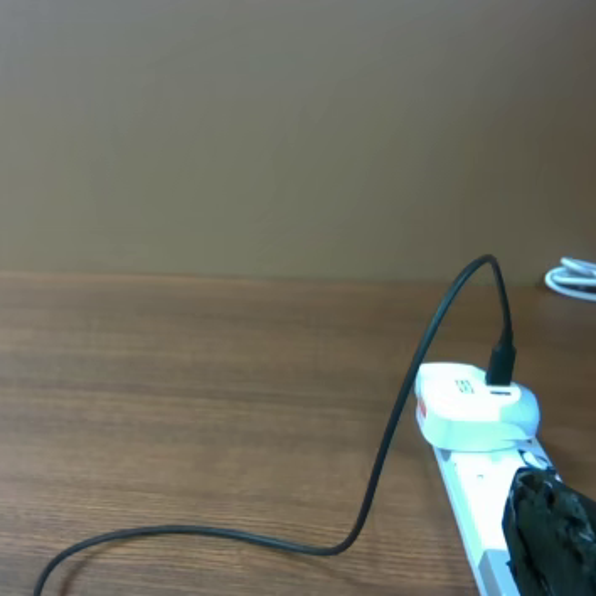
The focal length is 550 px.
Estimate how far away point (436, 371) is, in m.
0.363
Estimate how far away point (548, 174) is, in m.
0.579
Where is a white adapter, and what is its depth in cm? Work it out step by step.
Location: (478, 418)
Endpoints: (447, 488), (542, 453)
Size in pixels = sqrt((542 - 447)**2 + (488 - 453)**2) = 101 px
True size ~ 6.4 cm
Distance = focal length * true size / size in pixels = 550 * 6.4 / 101 = 34.9 cm
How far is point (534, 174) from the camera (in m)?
0.580
